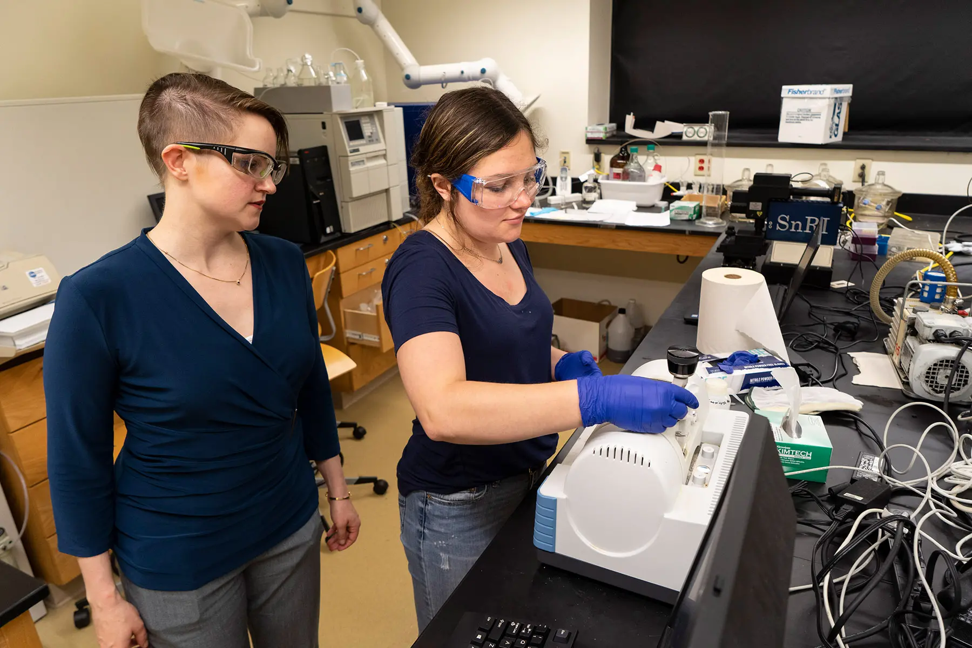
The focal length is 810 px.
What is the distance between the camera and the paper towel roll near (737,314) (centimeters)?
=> Around 158.0 cm.
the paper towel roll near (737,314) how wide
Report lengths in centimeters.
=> Around 18.0 cm, I'd say.
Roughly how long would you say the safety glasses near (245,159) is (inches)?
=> Looks like 6.8 in.
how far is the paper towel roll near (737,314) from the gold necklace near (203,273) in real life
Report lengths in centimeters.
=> 99.0 cm or so.
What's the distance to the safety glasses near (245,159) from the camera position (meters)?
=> The safety glasses near (245,159) sits about 1.201 m away.
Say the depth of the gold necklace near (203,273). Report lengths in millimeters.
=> It's roughly 1235 mm from the lens.
